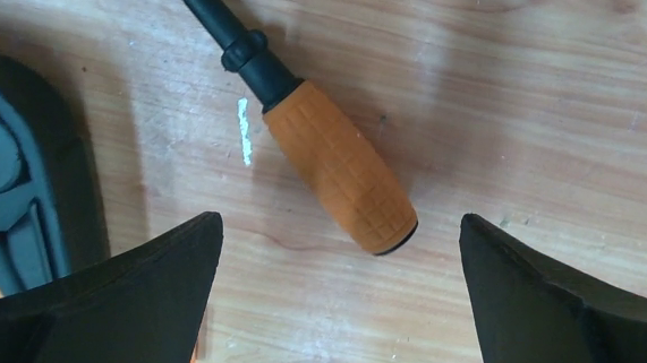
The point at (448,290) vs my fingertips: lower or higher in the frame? Lower
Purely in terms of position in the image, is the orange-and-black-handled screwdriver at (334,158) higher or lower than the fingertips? Higher
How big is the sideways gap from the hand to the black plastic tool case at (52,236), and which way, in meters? Left: 0.094 m
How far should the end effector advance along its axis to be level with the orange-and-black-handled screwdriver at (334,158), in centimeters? 1.1 cm
